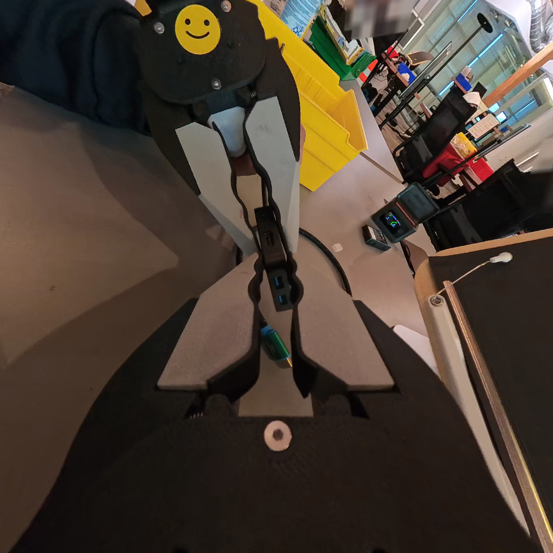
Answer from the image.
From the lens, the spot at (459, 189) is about 8 ft away.
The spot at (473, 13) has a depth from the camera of 16 ft.
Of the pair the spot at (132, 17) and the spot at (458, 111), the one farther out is the spot at (458, 111).
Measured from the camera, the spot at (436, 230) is 7 ft away.
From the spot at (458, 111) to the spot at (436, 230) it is 3 ft.
